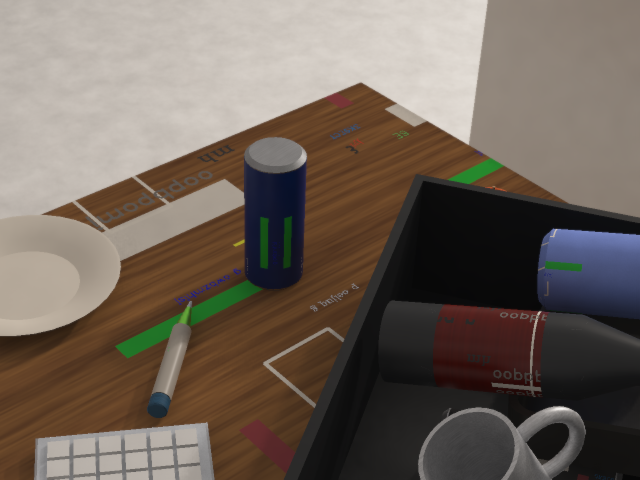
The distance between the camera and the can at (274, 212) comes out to 101 centimetres.
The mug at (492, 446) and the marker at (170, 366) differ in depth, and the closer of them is the mug.
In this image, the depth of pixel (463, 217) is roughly 101 centimetres.
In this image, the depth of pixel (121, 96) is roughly 254 centimetres.
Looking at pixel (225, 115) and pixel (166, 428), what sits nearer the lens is pixel (166, 428).
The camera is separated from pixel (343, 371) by 81 centimetres.
